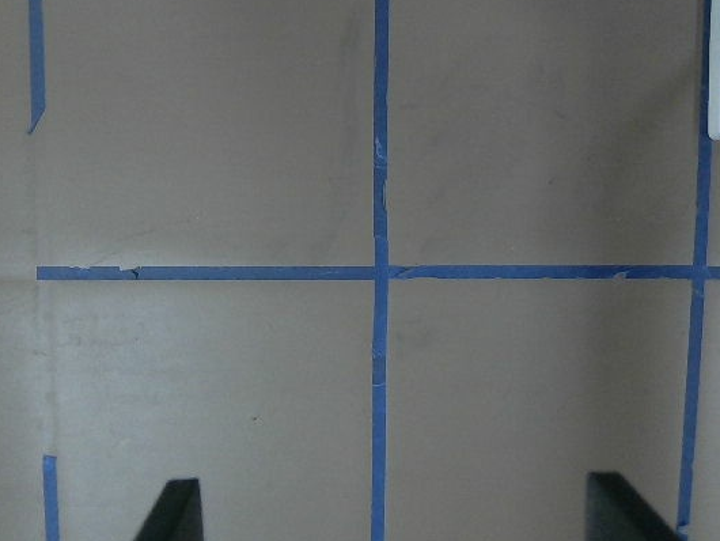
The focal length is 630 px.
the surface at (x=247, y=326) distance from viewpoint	46 centimetres
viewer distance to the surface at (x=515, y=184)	46 centimetres
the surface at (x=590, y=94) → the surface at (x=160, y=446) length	41 centimetres
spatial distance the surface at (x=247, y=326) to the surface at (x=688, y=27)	39 centimetres
